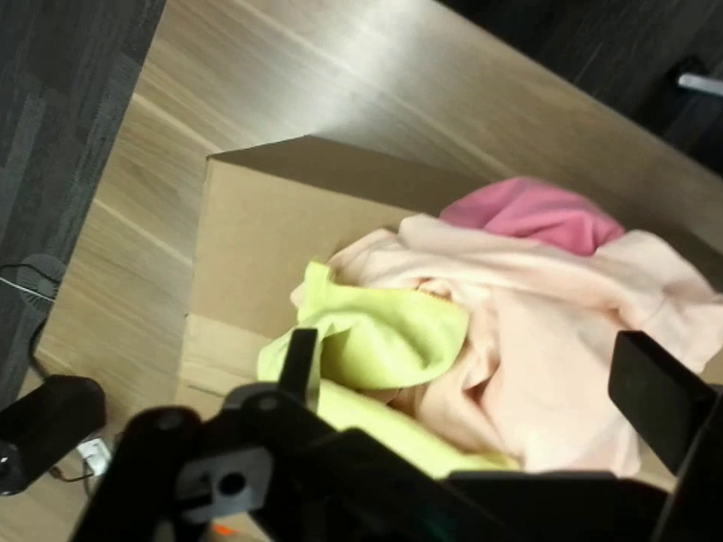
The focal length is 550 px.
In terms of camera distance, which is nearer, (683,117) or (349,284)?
(349,284)

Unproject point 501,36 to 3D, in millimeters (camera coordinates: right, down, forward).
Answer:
(319, -532, 1254)

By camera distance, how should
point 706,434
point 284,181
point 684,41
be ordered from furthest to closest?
1. point 684,41
2. point 284,181
3. point 706,434

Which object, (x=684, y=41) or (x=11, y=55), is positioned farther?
(x=11, y=55)

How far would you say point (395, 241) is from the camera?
1.329 feet

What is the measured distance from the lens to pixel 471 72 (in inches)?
24.38

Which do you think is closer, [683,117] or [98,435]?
[98,435]

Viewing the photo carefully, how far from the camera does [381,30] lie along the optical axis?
0.628 m

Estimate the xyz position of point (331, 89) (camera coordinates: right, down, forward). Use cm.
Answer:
(-3.5, -21.6, 66.0)

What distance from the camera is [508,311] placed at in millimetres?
339

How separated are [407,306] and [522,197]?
11.8 cm

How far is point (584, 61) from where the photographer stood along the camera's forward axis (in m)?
1.229

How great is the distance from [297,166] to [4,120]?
60.06 inches

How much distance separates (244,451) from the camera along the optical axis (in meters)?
0.110

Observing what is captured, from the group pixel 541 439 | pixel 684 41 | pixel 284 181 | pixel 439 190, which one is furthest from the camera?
pixel 684 41

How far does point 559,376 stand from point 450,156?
14.75 inches

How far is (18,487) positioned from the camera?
75.0cm

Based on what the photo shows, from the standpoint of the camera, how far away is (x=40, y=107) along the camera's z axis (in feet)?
5.137

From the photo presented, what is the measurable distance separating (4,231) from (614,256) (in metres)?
1.869

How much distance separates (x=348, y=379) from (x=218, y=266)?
0.162m

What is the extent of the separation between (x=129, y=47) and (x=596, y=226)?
4.744ft

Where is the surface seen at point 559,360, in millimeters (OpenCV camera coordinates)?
(119, 54, 331)

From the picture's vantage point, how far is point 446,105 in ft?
2.082
